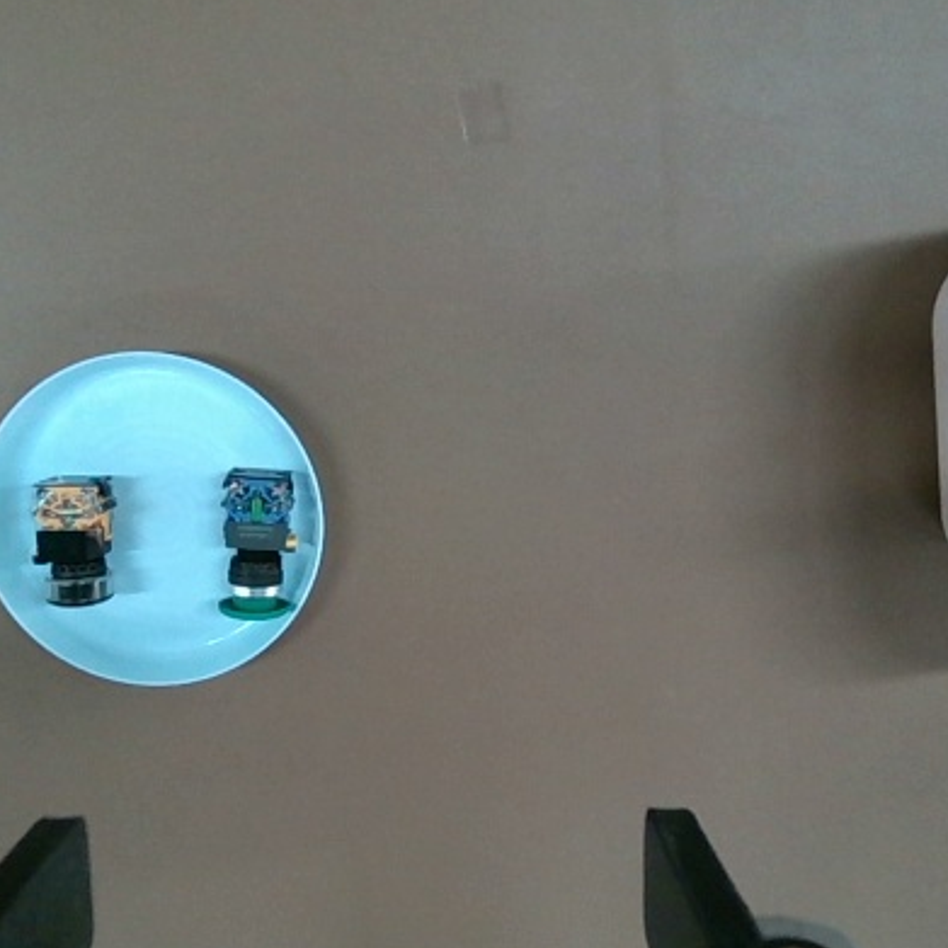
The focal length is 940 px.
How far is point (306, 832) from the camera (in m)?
0.562
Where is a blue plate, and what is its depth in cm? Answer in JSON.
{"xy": [163, 423], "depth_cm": 50.8}
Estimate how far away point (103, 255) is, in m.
0.491
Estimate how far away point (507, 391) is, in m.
0.514
